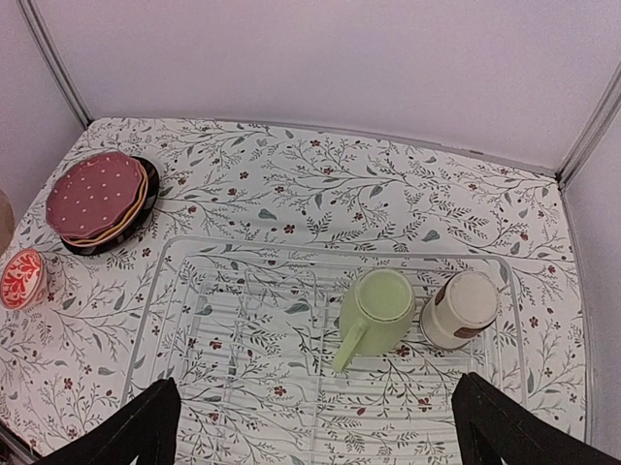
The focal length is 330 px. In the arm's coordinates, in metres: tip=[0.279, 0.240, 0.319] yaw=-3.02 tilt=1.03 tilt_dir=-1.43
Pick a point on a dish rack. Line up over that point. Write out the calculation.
Dish rack: pixel (240, 322)
Spot straight below the gripper: (327, 418)
Gap right in the picture ≈ -0.112 m
Gap up in the picture ≈ 0.128 m
Picture right, in the arm's axes = (cos(yaw), sin(yaw)) = (cos(-3.02), sin(-3.02)) = (-0.993, -0.121)
Picture up, in the arm's axes = (-sin(yaw), cos(yaw)) = (0.121, -0.993)
Move = gap right × picture right + gap up × picture up = -0.112 × (-0.993, -0.121) + 0.128 × (0.121, -0.993) = (0.127, -0.114) m
Goal = tip + move = (0.279, 0.240) + (0.127, -0.114) = (0.406, 0.126) m
Length of the move = √(0.127² + (-0.114)²) = 0.171 m
Lined up before the move (within 0.02 m)? 0.171 ≥ 0.02, so no
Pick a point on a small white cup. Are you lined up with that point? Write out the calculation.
Small white cup: pixel (462, 309)
Spot straight below the gripper: (327, 418)
Gap right in the picture ≈ 0.141 m
Gap up in the picture ≈ 0.093 m
Picture right, in the arm's axes = (cos(yaw), sin(yaw)) = (cos(-3.02), sin(-3.02)) = (-0.993, -0.121)
Picture up, in the arm's axes = (-sin(yaw), cos(yaw)) = (0.121, -0.993)
Move = gap right × picture right + gap up × picture up = 0.141 × (-0.993, -0.121) + 0.093 × (0.121, -0.993) = (-0.129, -0.109) m
Goal = tip + move = (0.279, 0.240) + (-0.129, -0.109) = (0.150, 0.131) m
Length of the move = √((-0.129)² + (-0.109)²) = 0.169 m
Lined up (within 0.02 m)? 0.169 ≥ 0.02, so no
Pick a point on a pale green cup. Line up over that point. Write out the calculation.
Pale green cup: pixel (378, 307)
Spot straight below the gripper: (327, 418)
Gap right in the picture ≈ 0.052 m
Gap up in the picture ≈ 0.096 m
Picture right, in the arm's axes = (cos(yaw), sin(yaw)) = (cos(-3.02), sin(-3.02)) = (-0.993, -0.121)
Picture up, in the arm's axes = (-sin(yaw), cos(yaw)) = (0.121, -0.993)
Move = gap right × picture right + gap up × picture up = 0.052 × (-0.993, -0.121) + 0.096 × (0.121, -0.993) = (-0.040, -0.102) m
Goal = tip + move = (0.279, 0.240) + (-0.040, -0.102) = (0.239, 0.138) m
Length of the move = √((-0.040)² + (-0.102)²) = 0.110 m
Lined up before the move (within 0.02 m)? 0.110 ≥ 0.02, so no
